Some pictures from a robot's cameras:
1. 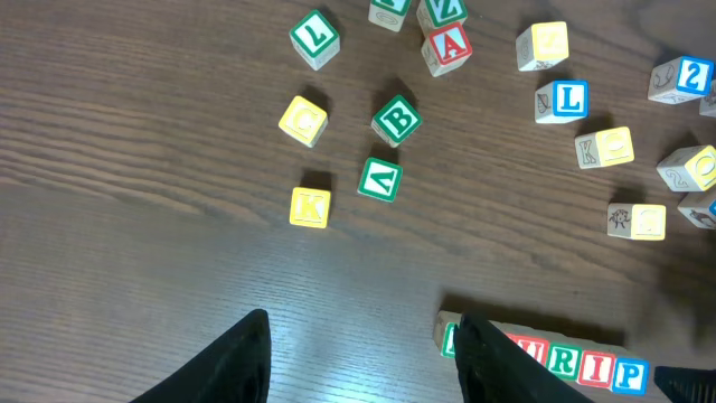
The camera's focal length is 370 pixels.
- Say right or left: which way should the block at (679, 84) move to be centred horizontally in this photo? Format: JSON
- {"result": "left"}
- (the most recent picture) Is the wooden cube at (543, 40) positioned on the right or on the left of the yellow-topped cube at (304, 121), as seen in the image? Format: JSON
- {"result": "right"}
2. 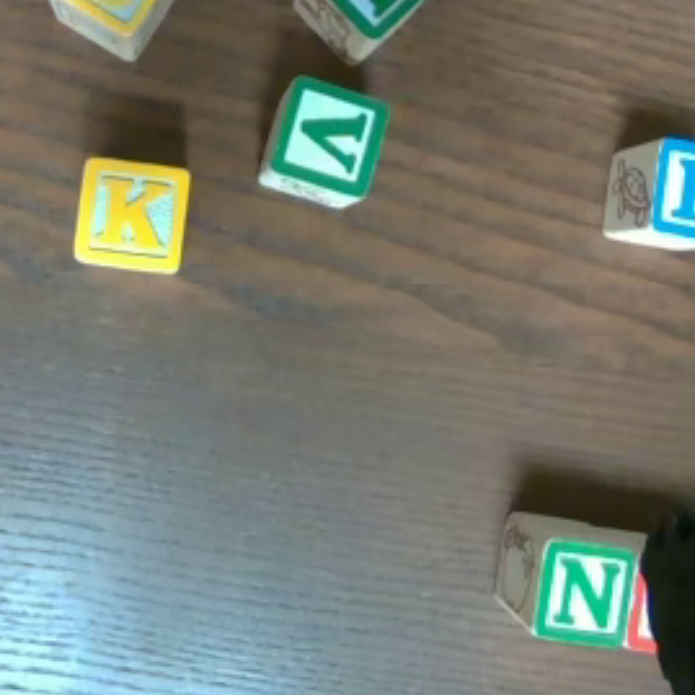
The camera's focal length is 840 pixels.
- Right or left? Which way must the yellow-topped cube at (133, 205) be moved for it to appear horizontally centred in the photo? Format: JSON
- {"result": "right"}
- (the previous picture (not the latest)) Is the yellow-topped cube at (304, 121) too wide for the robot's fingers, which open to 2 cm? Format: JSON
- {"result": true}
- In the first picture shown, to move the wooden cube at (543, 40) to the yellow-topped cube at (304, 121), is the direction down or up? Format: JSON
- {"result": "down"}
